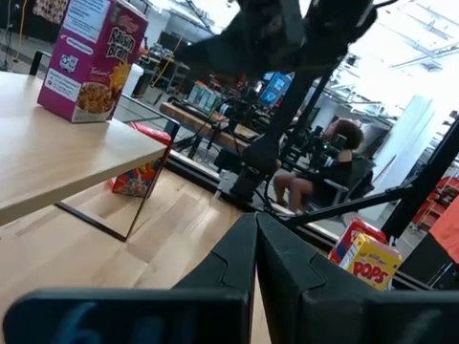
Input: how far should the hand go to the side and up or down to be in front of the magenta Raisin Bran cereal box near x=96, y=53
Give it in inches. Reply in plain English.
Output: Relative to where the gripper currently aims, the magenta Raisin Bran cereal box near x=96, y=53 lies 5.5 in to the left and 2.5 in up.
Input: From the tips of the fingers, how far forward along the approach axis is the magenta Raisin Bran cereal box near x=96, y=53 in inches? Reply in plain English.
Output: The approach-axis offset between the TCP and the magenta Raisin Bran cereal box near x=96, y=53 is 8.6 in.
